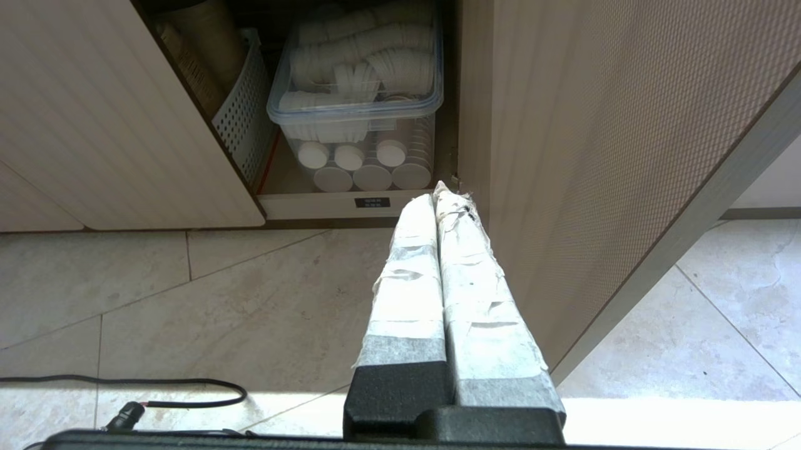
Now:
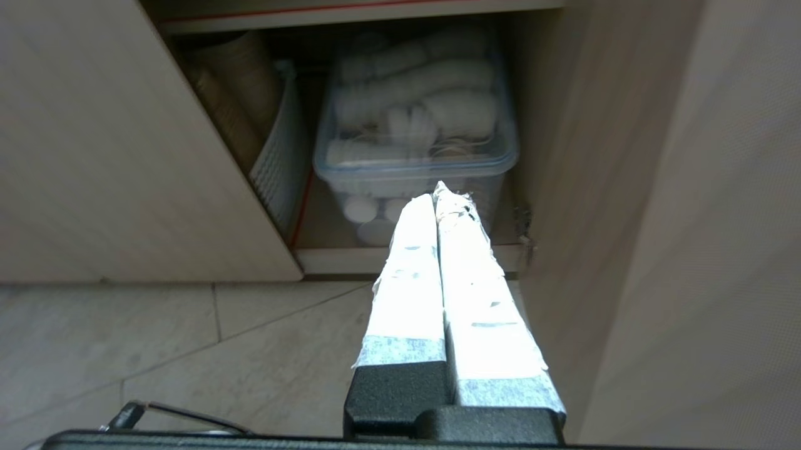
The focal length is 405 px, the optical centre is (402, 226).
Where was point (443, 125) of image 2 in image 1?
[383, 77]
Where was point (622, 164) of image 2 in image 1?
[484, 74]
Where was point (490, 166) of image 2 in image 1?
[421, 107]
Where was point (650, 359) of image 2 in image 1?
[504, 227]
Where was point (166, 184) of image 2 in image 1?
[135, 122]
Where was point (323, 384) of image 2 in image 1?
[281, 314]
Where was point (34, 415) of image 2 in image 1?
[22, 343]
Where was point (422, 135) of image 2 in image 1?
[364, 87]
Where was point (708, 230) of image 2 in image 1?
[511, 98]
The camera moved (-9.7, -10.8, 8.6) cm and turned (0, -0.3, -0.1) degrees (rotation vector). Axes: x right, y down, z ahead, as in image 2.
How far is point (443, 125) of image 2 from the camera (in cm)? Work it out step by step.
Same point in image 1: (383, 77)
Lens distortion: small
With the camera's turn undone = (383, 77) rotated by (0, 0.3, 0.1) degrees = (385, 77)
Parallax in x = 385 - 443 = -58 px
Pixels from centre = 385 - 402 = -17 px
Depth = (focal length * move right - pixels from centre * move ahead) / parallax = (405 * (-9.7) - (-17) * 8.6) / (-58) = (-3928.5 - (-146.2)) / (-58) = -3782.3 / (-58) = 65.2 cm
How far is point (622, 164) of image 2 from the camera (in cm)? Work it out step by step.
Same point in image 1: (484, 74)
Lens distortion: small
With the camera's turn undone = (484, 74) rotated by (0, 0.3, 0.1) degrees = (486, 74)
Parallax in x = 486 - 622 = -136 px
Pixels from centre = 486 - 402 = 84 px
Depth = (focal length * move right - pixels from centre * move ahead) / parallax = (405 * (-9.7) - 84 * 8.6) / (-136) = (-3928.5 - 722.4) / (-136) = -4650.9 / (-136) = 34.2 cm
